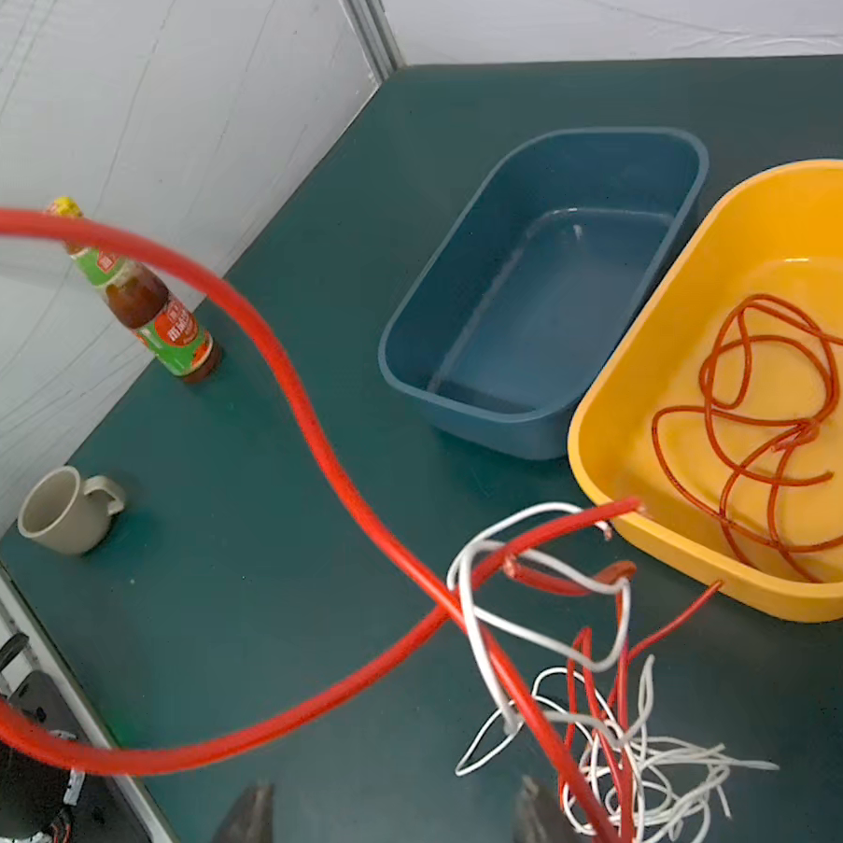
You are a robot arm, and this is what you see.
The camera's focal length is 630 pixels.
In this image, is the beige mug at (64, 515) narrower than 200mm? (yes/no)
yes
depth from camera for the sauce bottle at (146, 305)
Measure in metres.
around 0.566m
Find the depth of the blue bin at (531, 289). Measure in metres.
around 0.512m
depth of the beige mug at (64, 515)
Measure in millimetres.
around 535mm
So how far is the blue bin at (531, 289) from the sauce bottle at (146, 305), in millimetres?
around 338mm
